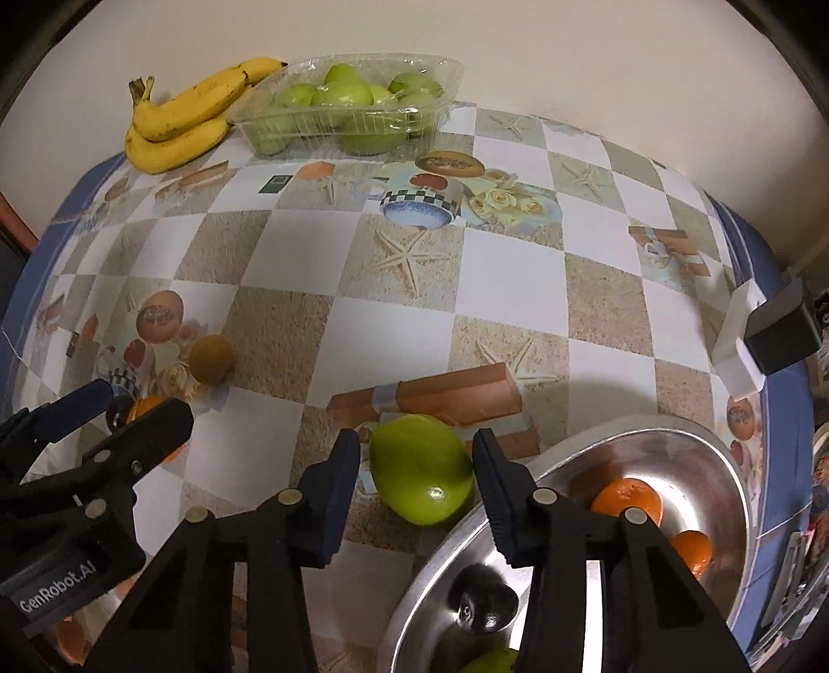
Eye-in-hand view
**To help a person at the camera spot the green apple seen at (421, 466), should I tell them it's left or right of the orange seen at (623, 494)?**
Left

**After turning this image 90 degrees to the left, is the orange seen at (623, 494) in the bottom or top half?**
Top

